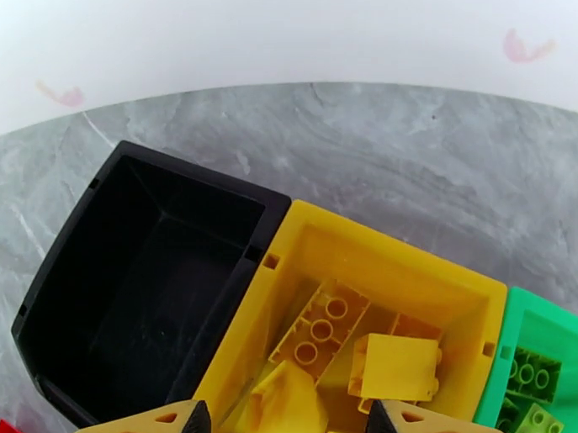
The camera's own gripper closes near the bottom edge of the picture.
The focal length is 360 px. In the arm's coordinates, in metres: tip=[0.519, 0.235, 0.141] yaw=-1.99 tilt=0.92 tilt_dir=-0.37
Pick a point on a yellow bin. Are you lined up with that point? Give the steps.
Yellow bin: pixel (411, 274)
Spot straight below the gripper: (302, 408)
Offset right in the picture ≈ 0.056 m
Offset up in the picture ≈ 0.062 m
Picture right, in the arm's axes = (cos(yaw), sin(yaw)) = (cos(-1.99), sin(-1.99)) = (-0.407, -0.913)
Picture up, in the arm's axes = (-sin(yaw), cos(yaw)) = (0.913, -0.407)
Move = offset right * picture right + offset up * picture up = 0.056 * (-0.407, -0.913) + 0.062 * (0.913, -0.407) = (0.034, -0.076) m
New position = tip + move = (0.519, 0.235) + (0.034, -0.076) = (0.553, 0.159) m
Length of the move = sqrt(0.034^2 + (-0.076)^2) = 0.083 m
Lined up (within 0.02 m)? 0.083 >= 0.02, so no
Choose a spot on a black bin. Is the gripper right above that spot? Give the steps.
Black bin: pixel (142, 287)
Spot straight below the gripper: (302, 408)
Offset right in the picture ≈ -0.114 m
Offset up in the picture ≈ 0.079 m
Picture right, in the arm's axes = (cos(yaw), sin(yaw)) = (cos(-1.99), sin(-1.99)) = (-0.407, -0.913)
Picture up, in the arm's axes = (-sin(yaw), cos(yaw)) = (0.913, -0.407)
Move = offset right * picture right + offset up * picture up = -0.114 * (-0.407, -0.913) + 0.079 * (0.913, -0.407) = (0.119, 0.072) m
New position = tip + move = (0.519, 0.235) + (0.119, 0.072) = (0.638, 0.307) m
Length of the move = sqrt(0.119^2 + 0.072^2) = 0.139 m
Lined up (within 0.02 m)? 0.139 >= 0.02, so no
